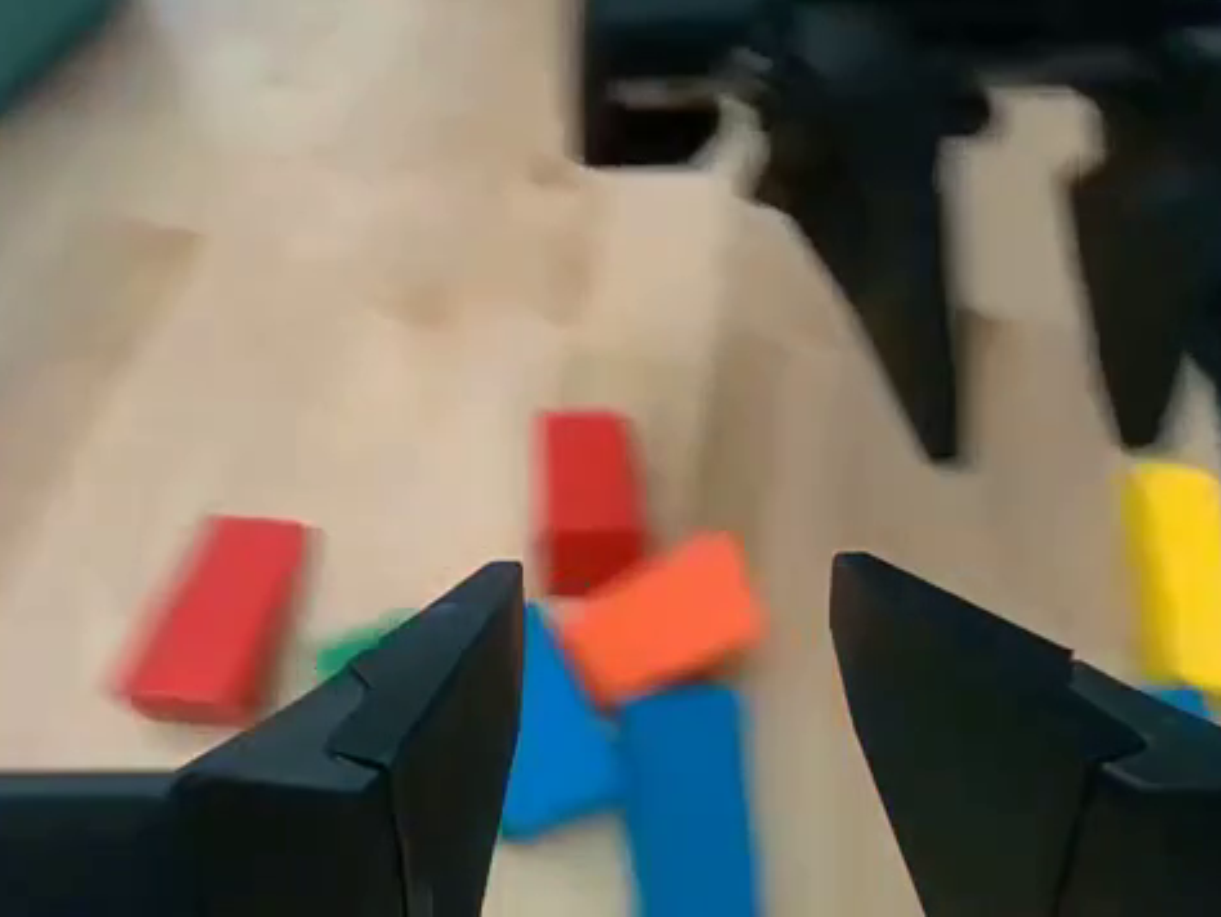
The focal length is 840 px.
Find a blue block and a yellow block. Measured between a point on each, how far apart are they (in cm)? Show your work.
Blue block: at (683, 722), depth ≈ 20.5 cm
Yellow block: at (1199, 645), depth ≈ 23.7 cm
Gap across the image ≈ 15.2 cm
Depth gap = 23.7 - 20.5 = 3.2 cm
Distance = √(gap across the image² + depth gap²) = √(15.2² + 3.2²) = 15.5 cm
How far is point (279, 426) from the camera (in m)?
0.262
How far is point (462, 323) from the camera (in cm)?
28.9
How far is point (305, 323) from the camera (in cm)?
28.3
